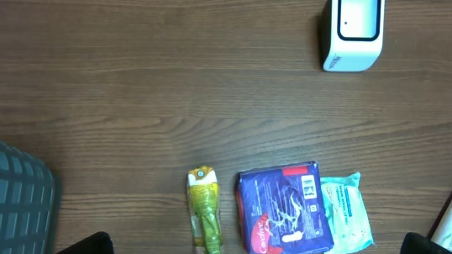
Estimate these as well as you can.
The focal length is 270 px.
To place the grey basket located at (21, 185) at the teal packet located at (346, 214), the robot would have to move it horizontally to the right in the image.
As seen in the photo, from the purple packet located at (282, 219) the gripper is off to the left.
